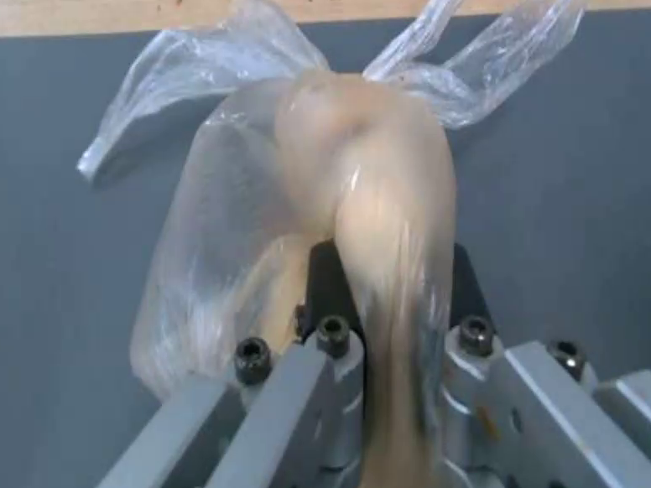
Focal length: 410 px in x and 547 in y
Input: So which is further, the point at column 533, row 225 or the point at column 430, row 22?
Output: the point at column 430, row 22
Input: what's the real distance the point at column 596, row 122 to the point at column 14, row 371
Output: 20.1 cm
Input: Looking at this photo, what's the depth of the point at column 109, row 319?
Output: 13.9 cm
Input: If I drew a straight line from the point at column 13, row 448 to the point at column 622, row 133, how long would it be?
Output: 20.2 cm
